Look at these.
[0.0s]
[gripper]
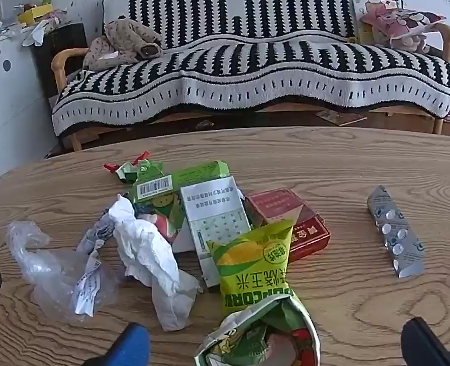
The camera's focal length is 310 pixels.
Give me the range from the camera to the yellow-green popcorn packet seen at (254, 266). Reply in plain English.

Measured from the camera, the yellow-green popcorn packet seen at (254, 266) is 23.4 cm away.

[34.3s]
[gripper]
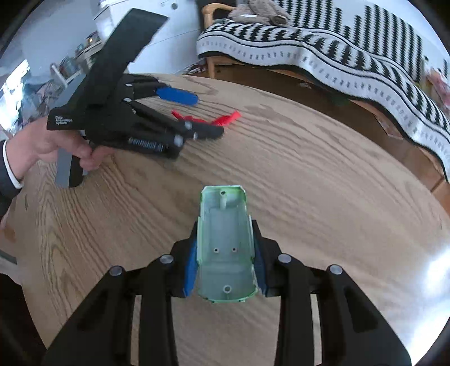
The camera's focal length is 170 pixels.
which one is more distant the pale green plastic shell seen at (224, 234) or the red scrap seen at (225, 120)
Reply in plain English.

Checking the pale green plastic shell seen at (224, 234) against the red scrap seen at (225, 120), the farther from the camera turns out to be the red scrap.

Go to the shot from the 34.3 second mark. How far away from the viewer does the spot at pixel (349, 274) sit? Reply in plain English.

The distance from the camera to the spot at pixel (349, 274) is 10.1 cm.

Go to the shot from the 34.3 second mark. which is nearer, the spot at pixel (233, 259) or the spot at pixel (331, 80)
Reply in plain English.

Of the spot at pixel (233, 259) and the spot at pixel (331, 80), nearest the camera position is the spot at pixel (233, 259).

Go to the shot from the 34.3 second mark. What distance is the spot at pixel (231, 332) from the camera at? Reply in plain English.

The spot at pixel (231, 332) is at a depth of 9.2 cm.

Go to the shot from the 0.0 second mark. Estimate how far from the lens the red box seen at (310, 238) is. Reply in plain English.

The distance from the camera to the red box seen at (310, 238) is 28.8 cm.

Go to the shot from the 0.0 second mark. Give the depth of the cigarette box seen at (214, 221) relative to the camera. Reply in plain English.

The camera sees the cigarette box seen at (214, 221) at a depth of 29.5 cm.

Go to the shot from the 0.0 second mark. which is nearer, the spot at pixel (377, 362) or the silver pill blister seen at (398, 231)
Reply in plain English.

Of the spot at pixel (377, 362) and the silver pill blister seen at (398, 231), the camera is closer to the spot at pixel (377, 362).

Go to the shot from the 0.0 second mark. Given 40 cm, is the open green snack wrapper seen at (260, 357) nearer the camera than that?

yep

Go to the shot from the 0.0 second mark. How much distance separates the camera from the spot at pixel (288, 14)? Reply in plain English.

Relative to the camera, the spot at pixel (288, 14) sits at a depth of 137.8 cm.

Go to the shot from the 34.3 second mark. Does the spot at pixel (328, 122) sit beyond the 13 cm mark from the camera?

yep

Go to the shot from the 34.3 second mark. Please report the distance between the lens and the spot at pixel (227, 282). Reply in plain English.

The scene depth at the spot at pixel (227, 282) is 8.6 cm.

